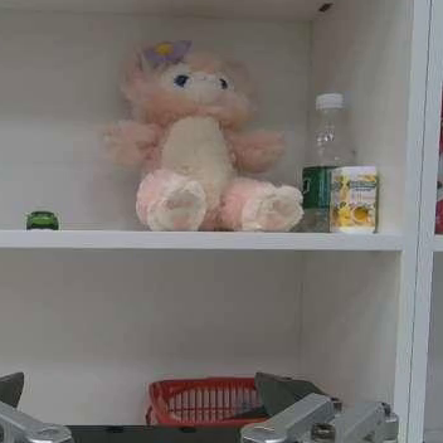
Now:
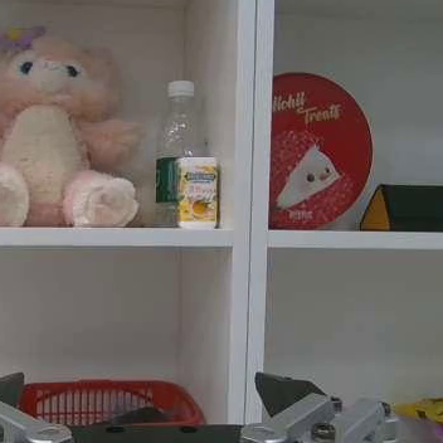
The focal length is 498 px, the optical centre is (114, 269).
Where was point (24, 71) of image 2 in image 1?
[179, 83]
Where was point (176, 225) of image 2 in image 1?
[332, 231]
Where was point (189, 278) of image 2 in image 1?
[320, 280]
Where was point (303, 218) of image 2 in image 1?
hidden
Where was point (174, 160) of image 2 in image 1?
[328, 169]
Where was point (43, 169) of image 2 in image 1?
[204, 176]
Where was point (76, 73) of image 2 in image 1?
[226, 85]
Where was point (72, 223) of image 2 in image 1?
[234, 228]
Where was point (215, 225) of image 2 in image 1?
[374, 231]
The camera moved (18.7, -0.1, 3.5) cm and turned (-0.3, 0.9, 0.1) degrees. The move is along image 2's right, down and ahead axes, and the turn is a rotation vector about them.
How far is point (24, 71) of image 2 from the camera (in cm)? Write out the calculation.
In image 1: (179, 83)
Lens distortion: small
Corrected for the turn = (179, 83) rotated by (0.3, -0.9, -0.1) degrees = (171, 80)
Parallax in x = 171 − 24 = 147 px
Pixels from centre = 171 − 114 = 57 px
Depth = (focal length × move right − pixels from centre × move ahead) / parallax = (498 × 18.7 − 57 × 3.5) / 147 = (9312.6 − 199.5) / 147 = 9113.1 / 147 = 62.0 cm
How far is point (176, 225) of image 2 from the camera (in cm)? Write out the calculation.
In image 1: (332, 231)
Lens distortion: small
Corrected for the turn = (332, 231) rotated by (0.3, -0.9, -0.1) degrees = (323, 228)
Parallax in x = 323 − 176 = 147 px
Pixels from centre = 323 − 114 = 209 px
Depth = (focal length × move right − pixels from centre × move ahead) / parallax = (498 × 18.7 − 209 × 3.5) / 147 = (9312.6 − 731.5) / 147 = 8581.1 / 147 = 58.4 cm
